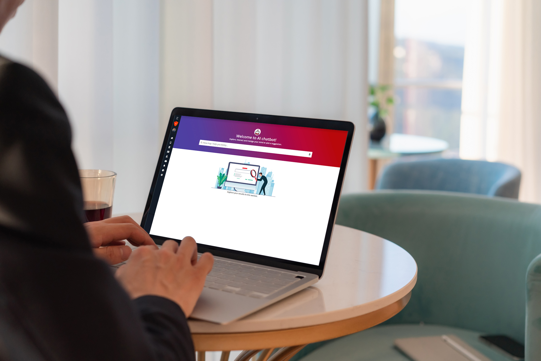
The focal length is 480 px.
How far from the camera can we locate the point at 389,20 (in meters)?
4.10

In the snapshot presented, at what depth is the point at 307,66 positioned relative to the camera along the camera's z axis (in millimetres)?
2104

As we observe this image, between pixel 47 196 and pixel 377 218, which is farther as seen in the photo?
pixel 377 218

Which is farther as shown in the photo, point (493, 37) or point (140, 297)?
point (493, 37)

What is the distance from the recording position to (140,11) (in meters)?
1.68

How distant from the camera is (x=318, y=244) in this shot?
76 centimetres

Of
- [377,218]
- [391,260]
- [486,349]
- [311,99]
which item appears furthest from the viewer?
[311,99]

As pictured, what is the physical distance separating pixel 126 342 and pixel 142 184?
1408mm

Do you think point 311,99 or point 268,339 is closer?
point 268,339

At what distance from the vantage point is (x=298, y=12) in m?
2.06

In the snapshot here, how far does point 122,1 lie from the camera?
65.2 inches

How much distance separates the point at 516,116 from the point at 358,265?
11.8ft

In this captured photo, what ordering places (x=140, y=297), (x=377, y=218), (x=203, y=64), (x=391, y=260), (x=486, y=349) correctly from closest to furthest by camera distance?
(x=140, y=297)
(x=391, y=260)
(x=486, y=349)
(x=377, y=218)
(x=203, y=64)

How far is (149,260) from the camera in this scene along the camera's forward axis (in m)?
0.57

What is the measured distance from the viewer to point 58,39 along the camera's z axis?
60.0 inches

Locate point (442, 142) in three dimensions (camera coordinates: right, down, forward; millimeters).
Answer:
(1112, -248, 3070)

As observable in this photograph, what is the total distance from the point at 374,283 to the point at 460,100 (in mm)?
3959

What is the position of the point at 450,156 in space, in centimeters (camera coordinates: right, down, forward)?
(169, -23, 447)

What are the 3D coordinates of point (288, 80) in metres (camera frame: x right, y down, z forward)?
(0.08, -0.44, 2.07)

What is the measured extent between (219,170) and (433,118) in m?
3.91

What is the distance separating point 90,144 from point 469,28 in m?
3.47

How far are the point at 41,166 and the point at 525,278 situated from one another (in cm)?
113

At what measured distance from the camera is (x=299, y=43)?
81.7 inches
